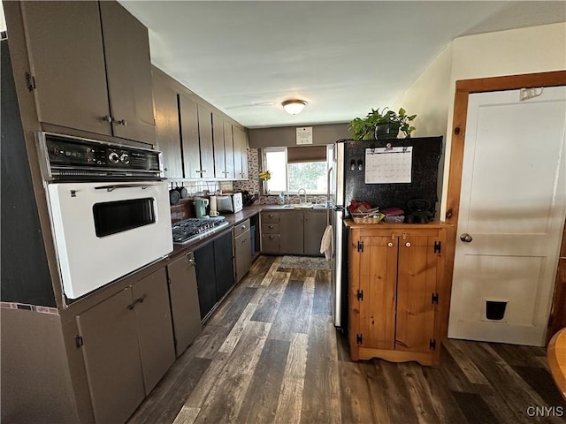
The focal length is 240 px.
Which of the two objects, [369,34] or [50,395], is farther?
[369,34]

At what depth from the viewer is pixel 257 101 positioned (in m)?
2.88

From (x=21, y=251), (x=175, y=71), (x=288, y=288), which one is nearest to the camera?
(x=21, y=251)

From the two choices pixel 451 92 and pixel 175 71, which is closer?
pixel 451 92

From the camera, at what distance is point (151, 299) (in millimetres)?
1490

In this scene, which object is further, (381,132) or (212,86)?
(212,86)

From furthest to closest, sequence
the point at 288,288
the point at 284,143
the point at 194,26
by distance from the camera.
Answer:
the point at 284,143 → the point at 288,288 → the point at 194,26

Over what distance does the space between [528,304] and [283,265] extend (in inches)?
108

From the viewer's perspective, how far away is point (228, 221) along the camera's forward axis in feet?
9.53

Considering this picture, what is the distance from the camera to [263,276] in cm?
339

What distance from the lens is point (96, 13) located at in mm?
1180

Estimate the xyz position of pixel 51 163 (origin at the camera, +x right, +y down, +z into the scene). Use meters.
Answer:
(-0.93, -0.19, 0.95)

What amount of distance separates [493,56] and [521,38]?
0.17m

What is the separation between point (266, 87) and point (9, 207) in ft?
7.19

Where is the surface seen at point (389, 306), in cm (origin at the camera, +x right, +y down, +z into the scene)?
(76, 67, 170)

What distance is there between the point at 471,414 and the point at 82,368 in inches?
81.7

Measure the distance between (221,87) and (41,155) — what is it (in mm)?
1884

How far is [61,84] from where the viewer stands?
39.5 inches

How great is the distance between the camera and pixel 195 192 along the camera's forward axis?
317cm

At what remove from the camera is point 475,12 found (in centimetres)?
141

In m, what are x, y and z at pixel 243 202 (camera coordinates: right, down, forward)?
(-0.72, -0.17, 4.34)

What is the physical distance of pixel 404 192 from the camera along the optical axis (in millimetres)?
1880

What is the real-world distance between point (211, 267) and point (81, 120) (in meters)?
1.61
